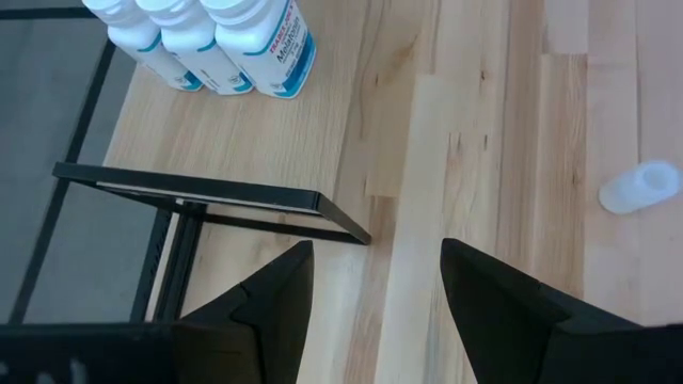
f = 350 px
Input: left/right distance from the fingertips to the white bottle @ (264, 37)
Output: left 57 millimeters
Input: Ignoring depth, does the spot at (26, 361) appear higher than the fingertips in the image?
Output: no
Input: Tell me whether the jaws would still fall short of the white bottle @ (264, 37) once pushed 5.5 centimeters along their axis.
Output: yes
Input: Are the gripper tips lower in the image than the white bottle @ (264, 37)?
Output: yes
